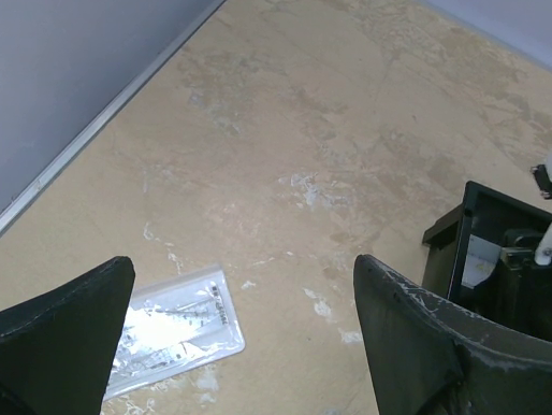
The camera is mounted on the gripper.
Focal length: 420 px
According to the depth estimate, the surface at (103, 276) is 12 cm from the camera.
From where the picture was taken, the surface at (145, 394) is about 35 cm away.
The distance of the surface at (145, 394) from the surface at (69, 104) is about 29 cm.
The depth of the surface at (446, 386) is 8 cm.
